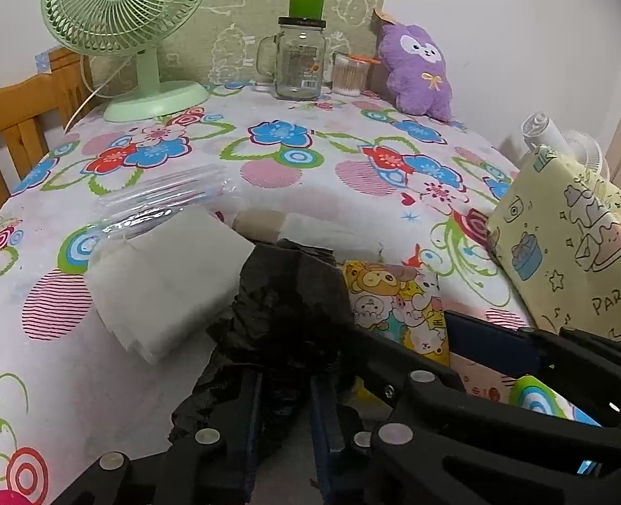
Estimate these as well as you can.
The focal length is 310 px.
how far behind point x=208, y=342, depth-wise, is point x=47, y=148?
A. 0.324 m B. 0.529 m
A.
If I'm looking through this camera, how far away is point x=304, y=137?
A. 0.338 m B. 0.226 m
A.
Which is nearest the camera out of point x=243, y=423 and point x=187, y=196?
A. point x=187, y=196 B. point x=243, y=423
B.
Guess how far point x=143, y=214 is from the lens.
A. 0.041 m B. 0.187 m C. 0.112 m D. 0.068 m
B.
